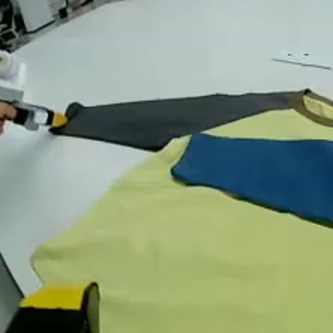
**closer to camera: the surface at column 195, row 299 or the surface at column 5, row 291?**
the surface at column 195, row 299

**Which is nearer to us in this shot, the surface at column 185, row 14 or the surface at column 222, row 255?**
the surface at column 222, row 255

**What's the depth of the surface at column 119, row 114 in this frame?**
56.3 cm

**Find the depth of the surface at column 177, row 63.**
67.3 cm

